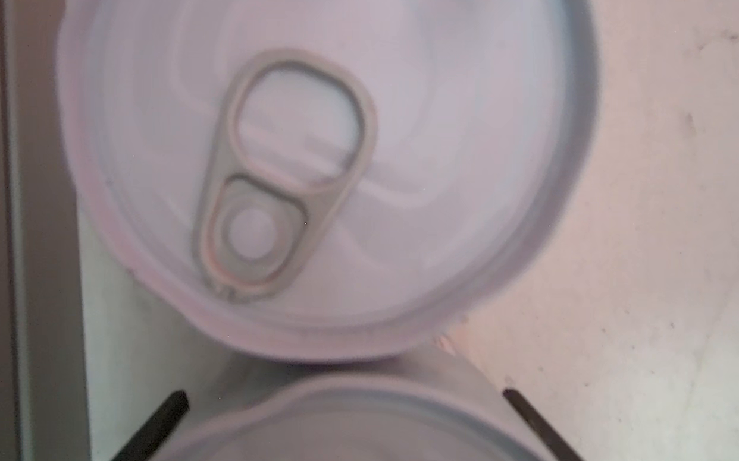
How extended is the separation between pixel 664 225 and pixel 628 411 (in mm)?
49

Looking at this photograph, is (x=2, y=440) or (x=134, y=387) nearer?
(x=2, y=440)

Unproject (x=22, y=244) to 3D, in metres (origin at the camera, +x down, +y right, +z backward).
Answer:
(0.003, -0.090, -0.097)

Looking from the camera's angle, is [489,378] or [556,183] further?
[489,378]

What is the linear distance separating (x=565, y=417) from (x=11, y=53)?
6.91 inches

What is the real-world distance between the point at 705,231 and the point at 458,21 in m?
0.107

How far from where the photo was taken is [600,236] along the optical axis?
0.119m

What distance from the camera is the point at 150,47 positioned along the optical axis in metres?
0.053

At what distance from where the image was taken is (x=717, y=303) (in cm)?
12.1

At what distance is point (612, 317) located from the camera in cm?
12.0

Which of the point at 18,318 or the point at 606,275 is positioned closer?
the point at 18,318

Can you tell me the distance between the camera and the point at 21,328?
0.097 m

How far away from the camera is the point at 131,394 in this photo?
0.113 m

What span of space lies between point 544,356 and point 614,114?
68 millimetres

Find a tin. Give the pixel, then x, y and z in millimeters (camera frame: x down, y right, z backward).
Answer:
(327, 78), at (-21, -6, -55)

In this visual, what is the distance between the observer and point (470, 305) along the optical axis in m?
0.058

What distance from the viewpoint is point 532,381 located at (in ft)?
0.390

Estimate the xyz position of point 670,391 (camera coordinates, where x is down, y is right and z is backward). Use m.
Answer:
(0.040, 0.081, -0.121)
